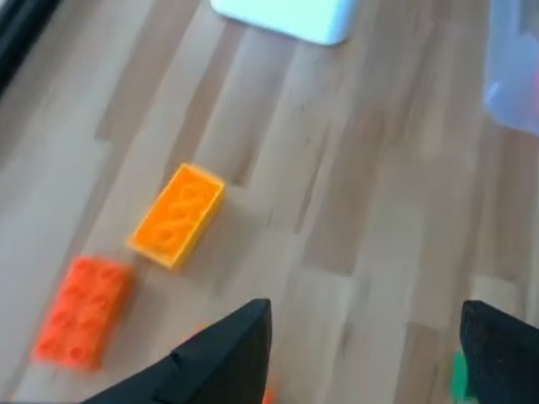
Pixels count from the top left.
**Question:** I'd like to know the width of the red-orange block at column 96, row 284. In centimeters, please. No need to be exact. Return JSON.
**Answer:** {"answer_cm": 3}

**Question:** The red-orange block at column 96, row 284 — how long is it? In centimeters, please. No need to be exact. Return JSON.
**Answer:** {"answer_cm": 6}

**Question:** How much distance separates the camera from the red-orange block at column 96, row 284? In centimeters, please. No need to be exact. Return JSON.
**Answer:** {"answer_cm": 26}

